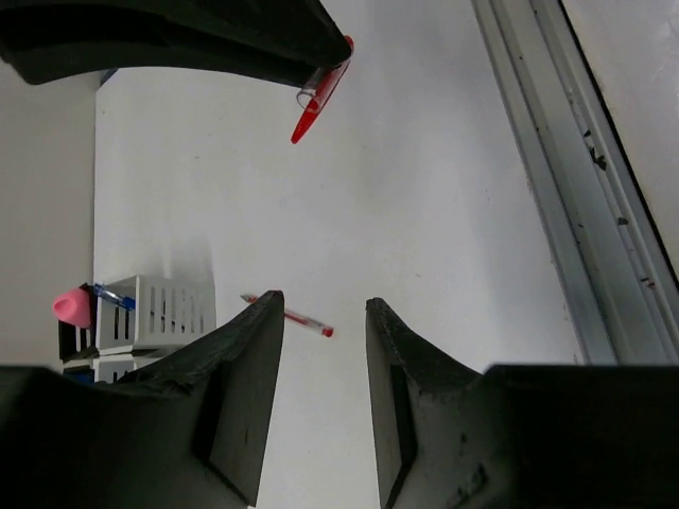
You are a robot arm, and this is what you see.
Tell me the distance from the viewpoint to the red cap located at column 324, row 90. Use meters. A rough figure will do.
I'd say 0.17 m.

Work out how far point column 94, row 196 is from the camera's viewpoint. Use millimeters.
Maybe 757 mm.

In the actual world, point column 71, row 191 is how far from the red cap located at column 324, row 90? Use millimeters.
Looks like 732 mm.

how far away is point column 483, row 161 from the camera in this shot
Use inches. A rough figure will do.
It's about 14 in away.

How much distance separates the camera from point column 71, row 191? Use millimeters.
It's 729 mm away.

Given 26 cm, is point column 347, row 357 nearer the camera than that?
No.

